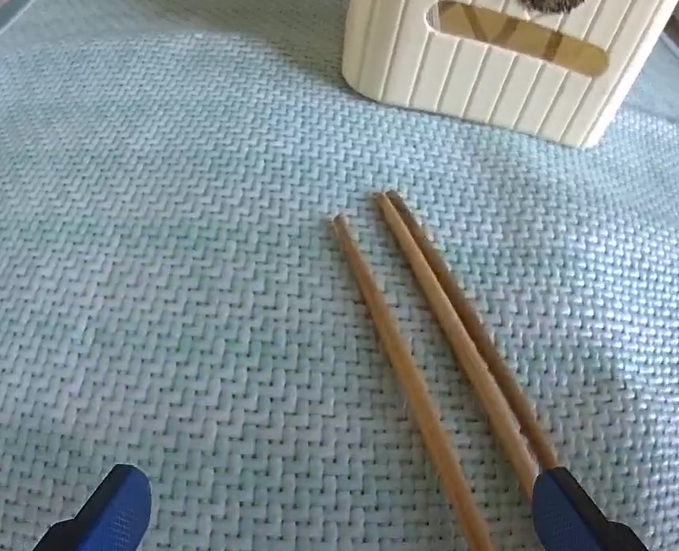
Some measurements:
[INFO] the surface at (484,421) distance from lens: 148 mm
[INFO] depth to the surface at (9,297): 152 mm
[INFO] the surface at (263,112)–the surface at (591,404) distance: 195 mm
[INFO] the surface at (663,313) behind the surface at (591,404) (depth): 37 mm
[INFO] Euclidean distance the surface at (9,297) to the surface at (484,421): 174 mm
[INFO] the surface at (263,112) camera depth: 232 mm
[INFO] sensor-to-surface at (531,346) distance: 170 mm
